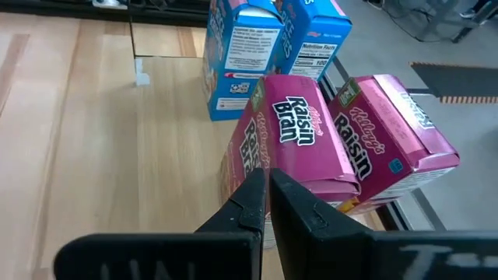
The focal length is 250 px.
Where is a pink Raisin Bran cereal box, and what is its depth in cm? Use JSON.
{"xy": [401, 152], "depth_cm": 14.0}
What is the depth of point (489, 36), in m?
3.023
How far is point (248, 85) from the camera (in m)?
0.234
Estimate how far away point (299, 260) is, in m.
0.065
